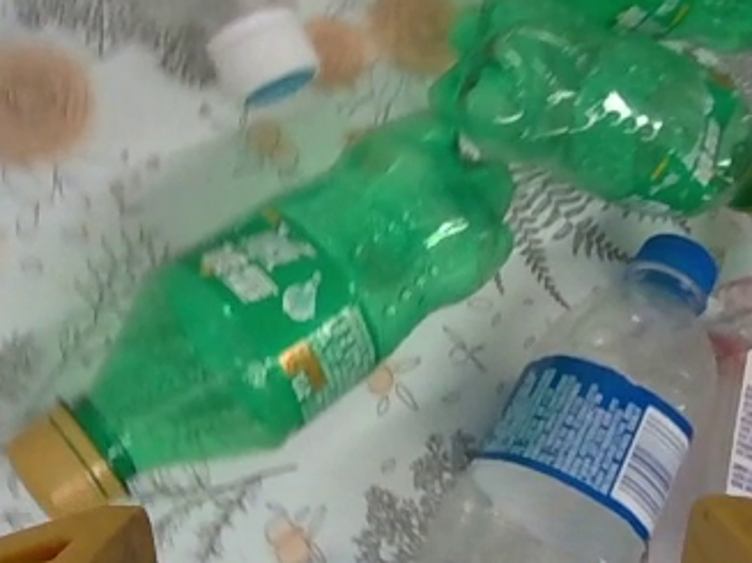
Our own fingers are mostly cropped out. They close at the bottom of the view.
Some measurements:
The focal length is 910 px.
Do you know how far the fingertips are from the blue-labelled bottle located at x=585, y=451 in millimetres?
Answer: 189 mm
Distance from the jaw tips to the green bottle located at x=300, y=304 along the approach axis in millimetres?
Answer: 136 mm
Give the lateral move that would center the gripper on the green bottle located at x=300, y=304. Report lengths in millimetres.
Answer: 30 mm left
